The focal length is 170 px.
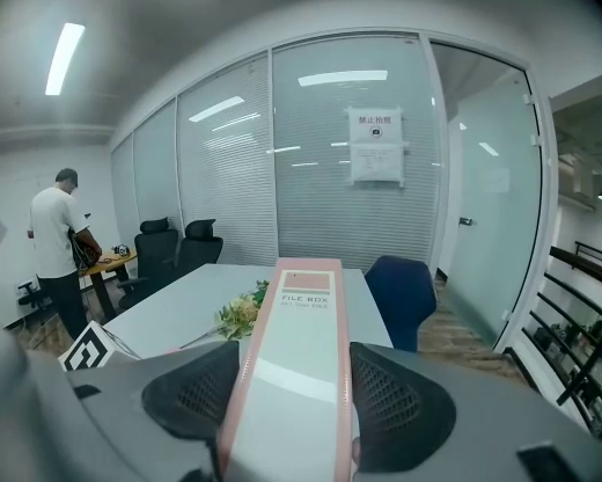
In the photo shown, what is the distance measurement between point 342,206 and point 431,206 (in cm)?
58.4

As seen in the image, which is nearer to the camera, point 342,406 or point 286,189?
point 342,406

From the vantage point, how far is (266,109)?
1.134 metres

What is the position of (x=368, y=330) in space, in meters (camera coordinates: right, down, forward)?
(0.212, 0.272, 0.480)

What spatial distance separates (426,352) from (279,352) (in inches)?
66.69

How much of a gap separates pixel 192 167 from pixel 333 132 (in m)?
1.303

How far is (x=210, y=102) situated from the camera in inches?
49.25

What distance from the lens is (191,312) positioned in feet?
1.836

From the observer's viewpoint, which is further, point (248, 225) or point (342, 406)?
point (248, 225)

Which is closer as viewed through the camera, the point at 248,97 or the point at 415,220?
the point at 415,220

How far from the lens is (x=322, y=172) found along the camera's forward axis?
1140mm

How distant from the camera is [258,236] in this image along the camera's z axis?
138.6 cm

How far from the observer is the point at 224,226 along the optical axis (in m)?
1.472

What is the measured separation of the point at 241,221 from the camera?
1.406 m

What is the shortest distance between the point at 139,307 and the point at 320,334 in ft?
2.857

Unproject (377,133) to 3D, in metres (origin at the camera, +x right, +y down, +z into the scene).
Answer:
(0.478, -0.669, 0.965)

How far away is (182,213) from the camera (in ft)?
5.287
